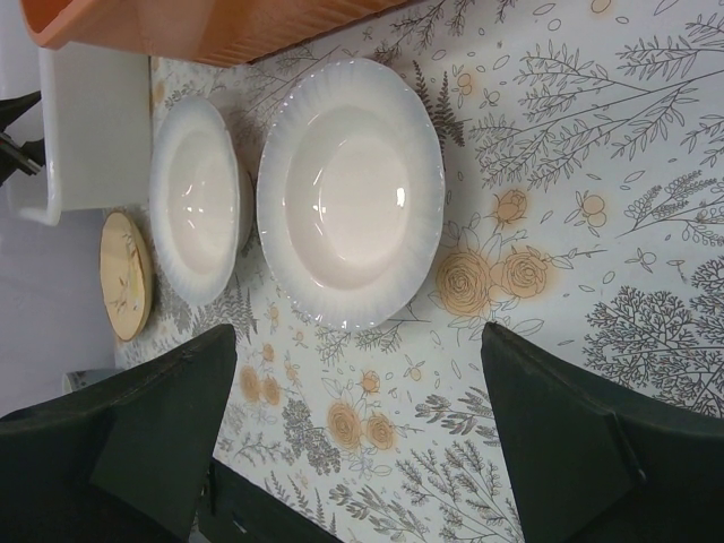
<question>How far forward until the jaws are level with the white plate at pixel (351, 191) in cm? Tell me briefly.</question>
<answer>Something like 17.9 cm.</answer>
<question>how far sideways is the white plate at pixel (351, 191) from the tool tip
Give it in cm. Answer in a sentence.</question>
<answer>My estimate is 0.8 cm left.</answer>
